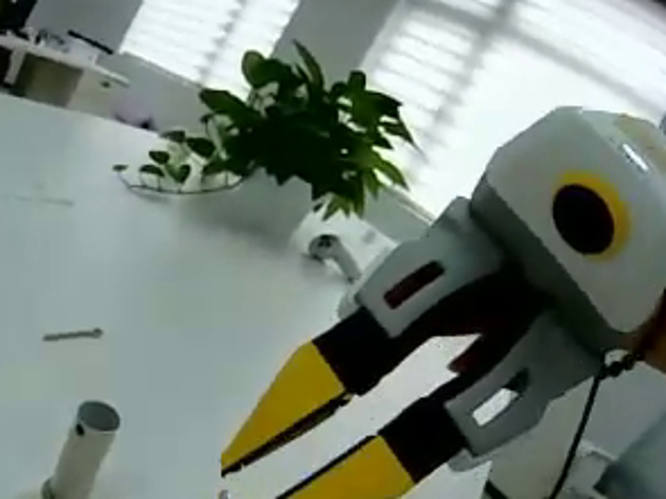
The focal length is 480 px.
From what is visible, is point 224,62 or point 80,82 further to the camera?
point 224,62

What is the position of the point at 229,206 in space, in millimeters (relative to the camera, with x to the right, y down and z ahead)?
(-195, -83, 895)

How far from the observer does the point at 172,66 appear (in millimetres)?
3441

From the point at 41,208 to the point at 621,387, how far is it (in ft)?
7.586

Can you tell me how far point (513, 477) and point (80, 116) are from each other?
233.2cm

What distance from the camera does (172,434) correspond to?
0.282 metres

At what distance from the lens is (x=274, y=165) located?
81.1 cm

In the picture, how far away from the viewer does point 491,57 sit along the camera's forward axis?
2356 mm

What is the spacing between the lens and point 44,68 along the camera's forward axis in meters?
2.948

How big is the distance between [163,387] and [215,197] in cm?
68.5

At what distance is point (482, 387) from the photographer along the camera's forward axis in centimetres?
15.0

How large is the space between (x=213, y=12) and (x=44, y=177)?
329.2 centimetres

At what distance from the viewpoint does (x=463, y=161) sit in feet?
7.897

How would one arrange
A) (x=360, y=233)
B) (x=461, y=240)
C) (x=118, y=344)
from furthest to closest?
(x=360, y=233) → (x=118, y=344) → (x=461, y=240)

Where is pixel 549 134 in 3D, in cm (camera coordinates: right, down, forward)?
(6.6, -3.4, 12.9)

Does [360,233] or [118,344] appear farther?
[360,233]

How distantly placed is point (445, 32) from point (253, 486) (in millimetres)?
2684

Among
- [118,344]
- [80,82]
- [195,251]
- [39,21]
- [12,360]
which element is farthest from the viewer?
[39,21]

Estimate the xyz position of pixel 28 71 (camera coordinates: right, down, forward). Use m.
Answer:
(-2.313, -1.520, 3.064)

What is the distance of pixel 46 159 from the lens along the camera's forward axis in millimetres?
620

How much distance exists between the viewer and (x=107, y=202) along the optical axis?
1.958 feet

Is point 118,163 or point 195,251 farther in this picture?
point 118,163

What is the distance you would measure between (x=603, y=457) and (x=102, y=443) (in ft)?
6.075
